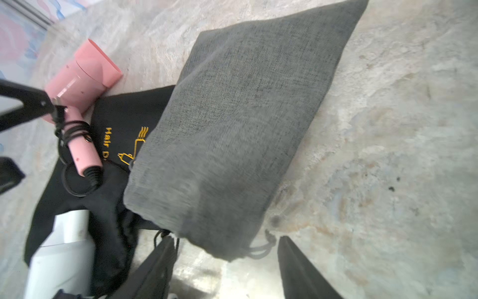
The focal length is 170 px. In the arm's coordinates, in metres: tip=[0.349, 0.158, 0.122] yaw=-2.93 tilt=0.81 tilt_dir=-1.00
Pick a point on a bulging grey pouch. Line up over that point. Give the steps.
Bulging grey pouch: pixel (245, 130)
Going straight down, the gripper lands at: (263, 222)
Offset right in the picture: about -0.001 m
Offset up in the picture: about 0.082 m
Picture right, in the arm's axes = (cos(yaw), sin(yaw)) = (cos(-2.93), sin(-2.93)) = (-0.978, -0.210)
Picture up, in the arm's axes = (-sin(yaw), cos(yaw)) = (0.210, -0.978)
Move = offset right * picture right + offset up * picture up = -0.001 * (-0.978, -0.210) + 0.082 * (0.210, -0.978) = (0.018, -0.080) m
Target = tip + move = (0.349, 0.158) + (0.018, -0.080) = (0.367, 0.078) m
Distance to move = sqrt(0.018^2 + (-0.080)^2) = 0.082 m
Lined up to begin with (within 0.02 m)? 0.082 >= 0.02, so no
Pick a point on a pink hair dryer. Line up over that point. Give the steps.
Pink hair dryer: pixel (82, 80)
Going straight down, the gripper lands at: (263, 222)
Offset right in the picture: about -0.316 m
Offset up in the picture: about 0.221 m
Picture right, in the arm's axes = (cos(yaw), sin(yaw)) = (cos(-2.93), sin(-2.93)) = (-0.978, -0.210)
Picture up, in the arm's axes = (-sin(yaw), cos(yaw)) = (0.210, -0.978)
Move = offset right * picture right + offset up * picture up = -0.316 * (-0.978, -0.210) + 0.221 * (0.210, -0.978) = (0.355, -0.150) m
Target = tip + move = (0.349, 0.158) + (0.355, -0.150) = (0.704, 0.008) m
Distance to move = sqrt(0.355^2 + (-0.150)^2) = 0.385 m
Lined up to begin with (within 0.02 m)? 0.385 >= 0.02, so no
